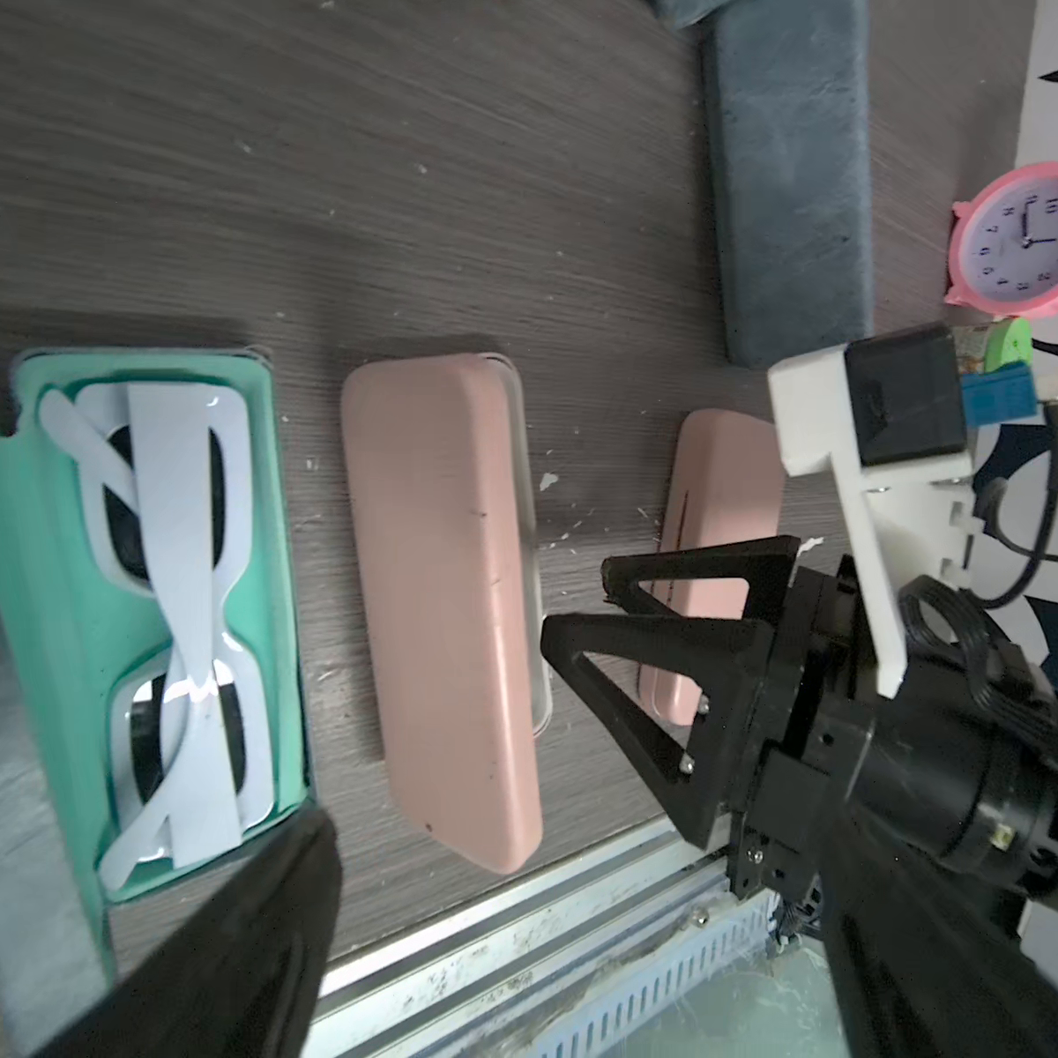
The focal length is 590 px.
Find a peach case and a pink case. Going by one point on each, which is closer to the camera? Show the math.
Peach case: pixel (433, 416), depth ≈ 18.2 cm
Pink case: pixel (726, 468), depth ≈ 31.6 cm
Comparison: 18.2 < 31.6
Closer to the camera: peach case
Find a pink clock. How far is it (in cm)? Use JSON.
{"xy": [1039, 255], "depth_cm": 46.0}
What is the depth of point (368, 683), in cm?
24.2
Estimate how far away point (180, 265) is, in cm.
18.8
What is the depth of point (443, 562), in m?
0.188
